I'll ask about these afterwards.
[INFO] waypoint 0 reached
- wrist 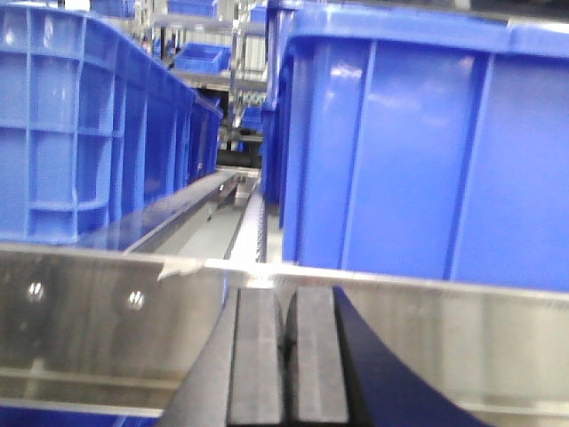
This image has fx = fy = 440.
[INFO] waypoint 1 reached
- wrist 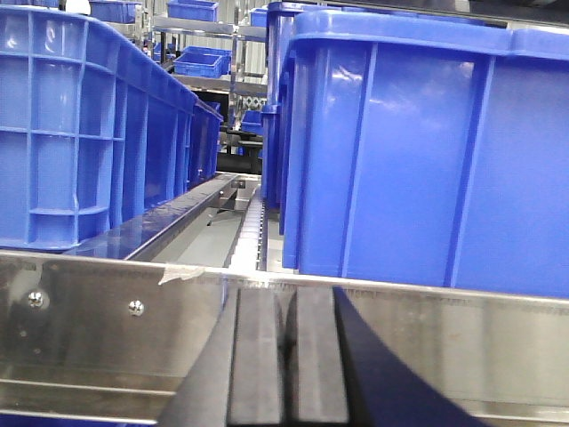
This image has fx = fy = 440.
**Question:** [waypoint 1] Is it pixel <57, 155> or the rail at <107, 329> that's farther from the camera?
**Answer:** pixel <57, 155>

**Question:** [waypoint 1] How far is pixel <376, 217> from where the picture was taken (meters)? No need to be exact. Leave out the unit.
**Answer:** 0.28

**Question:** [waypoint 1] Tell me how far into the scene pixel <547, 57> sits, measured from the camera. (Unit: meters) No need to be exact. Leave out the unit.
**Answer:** 0.24

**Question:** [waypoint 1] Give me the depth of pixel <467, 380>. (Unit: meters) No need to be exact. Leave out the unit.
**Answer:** 0.26

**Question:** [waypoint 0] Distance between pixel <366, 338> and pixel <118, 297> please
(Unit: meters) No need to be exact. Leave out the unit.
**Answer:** 0.19

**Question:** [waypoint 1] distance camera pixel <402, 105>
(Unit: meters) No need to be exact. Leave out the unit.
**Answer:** 0.26

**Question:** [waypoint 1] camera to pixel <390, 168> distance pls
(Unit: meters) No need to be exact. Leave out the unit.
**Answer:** 0.27

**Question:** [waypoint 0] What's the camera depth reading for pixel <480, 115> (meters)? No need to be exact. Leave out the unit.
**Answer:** 0.26

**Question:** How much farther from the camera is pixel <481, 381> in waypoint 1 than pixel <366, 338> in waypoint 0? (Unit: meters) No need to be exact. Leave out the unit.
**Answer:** 0.17

